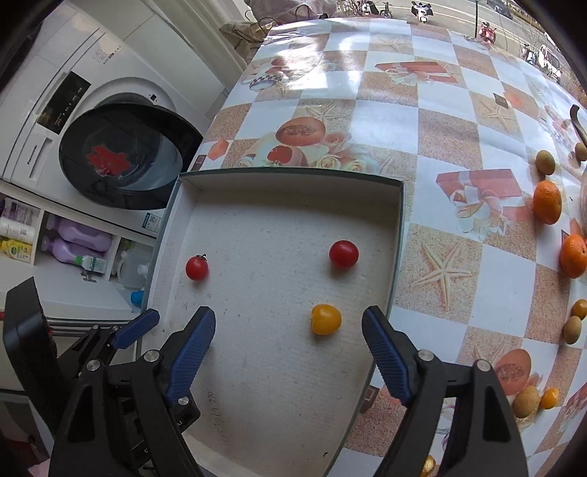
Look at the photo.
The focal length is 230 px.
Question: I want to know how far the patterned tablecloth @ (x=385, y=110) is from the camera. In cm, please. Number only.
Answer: 18

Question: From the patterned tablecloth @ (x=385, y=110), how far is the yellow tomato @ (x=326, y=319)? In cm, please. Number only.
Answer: 20

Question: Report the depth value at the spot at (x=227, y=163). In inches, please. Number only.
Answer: 9

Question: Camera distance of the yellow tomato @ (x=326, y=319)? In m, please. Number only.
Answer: 0.14

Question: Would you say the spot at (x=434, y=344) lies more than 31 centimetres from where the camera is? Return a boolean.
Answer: False

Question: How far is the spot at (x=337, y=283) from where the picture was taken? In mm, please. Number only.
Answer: 160

